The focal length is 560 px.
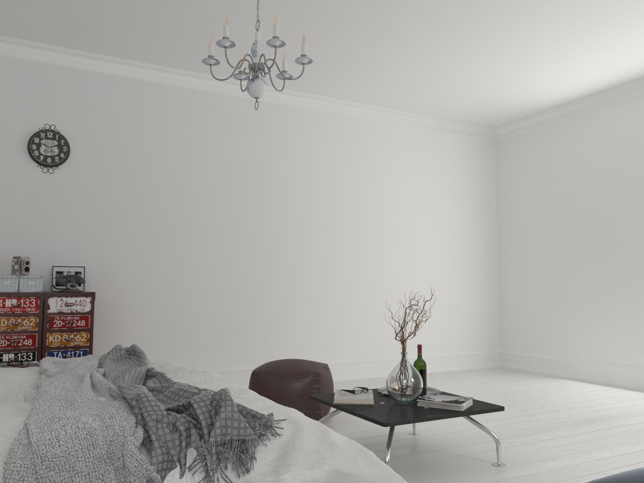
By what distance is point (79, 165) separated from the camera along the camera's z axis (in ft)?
16.0

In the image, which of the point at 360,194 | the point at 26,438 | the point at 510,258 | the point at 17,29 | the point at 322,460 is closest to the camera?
the point at 26,438

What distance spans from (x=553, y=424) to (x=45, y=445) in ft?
11.7

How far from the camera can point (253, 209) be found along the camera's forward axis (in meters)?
5.60

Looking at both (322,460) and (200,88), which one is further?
(200,88)

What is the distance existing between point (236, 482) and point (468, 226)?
573cm

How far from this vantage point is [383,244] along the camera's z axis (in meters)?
6.32

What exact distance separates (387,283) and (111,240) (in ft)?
9.75

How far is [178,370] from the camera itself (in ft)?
10.0

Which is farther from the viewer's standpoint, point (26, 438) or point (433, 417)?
point (433, 417)

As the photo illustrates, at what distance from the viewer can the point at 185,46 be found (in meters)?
4.77

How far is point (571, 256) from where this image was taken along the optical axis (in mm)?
6172

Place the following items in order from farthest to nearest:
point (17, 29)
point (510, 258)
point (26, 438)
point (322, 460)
point (510, 258) > point (17, 29) > point (322, 460) > point (26, 438)

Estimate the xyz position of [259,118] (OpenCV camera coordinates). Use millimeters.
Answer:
(-640, -1258, 5707)

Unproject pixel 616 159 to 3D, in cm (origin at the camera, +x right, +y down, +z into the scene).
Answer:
(304, -85, 576)

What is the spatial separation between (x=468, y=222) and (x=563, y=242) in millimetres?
1141

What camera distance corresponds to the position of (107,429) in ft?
5.29

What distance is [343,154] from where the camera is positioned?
6.15 m

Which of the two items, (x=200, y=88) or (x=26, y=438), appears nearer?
(x=26, y=438)

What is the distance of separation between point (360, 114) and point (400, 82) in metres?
0.79

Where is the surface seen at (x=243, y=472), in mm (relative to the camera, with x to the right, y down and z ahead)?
(-241, 705, 1701)

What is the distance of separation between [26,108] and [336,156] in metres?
3.01

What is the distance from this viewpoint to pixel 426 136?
22.1 ft
